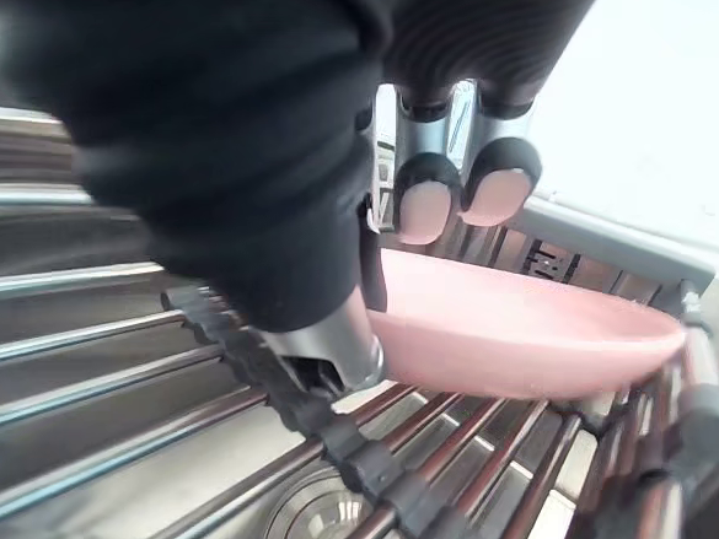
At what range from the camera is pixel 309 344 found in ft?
0.264

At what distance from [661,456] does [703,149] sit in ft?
1.256

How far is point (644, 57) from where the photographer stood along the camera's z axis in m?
0.366

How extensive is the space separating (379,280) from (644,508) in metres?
0.086

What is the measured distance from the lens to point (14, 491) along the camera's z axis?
82mm

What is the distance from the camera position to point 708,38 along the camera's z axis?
13.21 inches

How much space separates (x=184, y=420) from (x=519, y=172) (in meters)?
0.124

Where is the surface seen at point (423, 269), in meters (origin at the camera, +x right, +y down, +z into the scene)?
(0.042, 0.000, 0.244)

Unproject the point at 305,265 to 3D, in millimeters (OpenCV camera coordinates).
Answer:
(-9, -1, 62)

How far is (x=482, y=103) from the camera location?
102 millimetres

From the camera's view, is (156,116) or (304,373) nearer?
(156,116)

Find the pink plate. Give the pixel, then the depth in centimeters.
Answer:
[527, 337], 10.0 centimeters

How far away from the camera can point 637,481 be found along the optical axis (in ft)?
0.306

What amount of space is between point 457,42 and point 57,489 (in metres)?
0.133

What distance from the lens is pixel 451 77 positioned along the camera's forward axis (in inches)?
3.35

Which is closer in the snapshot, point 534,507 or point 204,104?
point 204,104

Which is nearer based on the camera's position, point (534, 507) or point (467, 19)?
point (467, 19)

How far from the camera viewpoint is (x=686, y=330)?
133 millimetres
